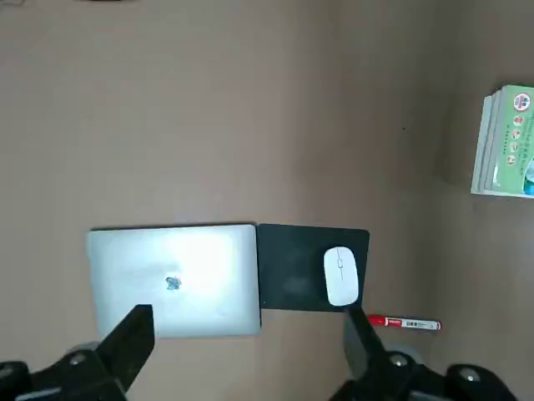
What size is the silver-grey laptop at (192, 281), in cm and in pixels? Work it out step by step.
True size ≈ 30.4 cm
Opposite edges: (92, 285), (257, 279)
Apparent size = sqrt((257 - 92)^2 + (285 - 279)^2) = 165 px
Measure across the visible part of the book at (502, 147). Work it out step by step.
True size ≈ 17.6 cm
Opposite edges: (502, 88), (502, 195)
Apparent size = 195 - 88 = 107 px
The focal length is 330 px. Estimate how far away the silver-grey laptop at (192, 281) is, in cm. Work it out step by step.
Distance = focal length * true size / apparent size = 330 * 30.4 / 165 = 60.8 cm
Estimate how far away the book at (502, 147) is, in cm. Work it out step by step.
Distance = focal length * true size / apparent size = 330 * 17.6 / 107 = 54.3 cm
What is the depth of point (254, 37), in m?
0.542
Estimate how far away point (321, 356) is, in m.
0.630
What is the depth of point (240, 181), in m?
0.577
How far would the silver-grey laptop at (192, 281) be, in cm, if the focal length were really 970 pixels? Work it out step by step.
Distance = focal length * true size / apparent size = 970 * 30.4 / 165 = 178.7 cm
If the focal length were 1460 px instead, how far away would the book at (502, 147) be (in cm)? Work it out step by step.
Distance = focal length * true size / apparent size = 1460 * 17.6 / 107 = 240.1 cm
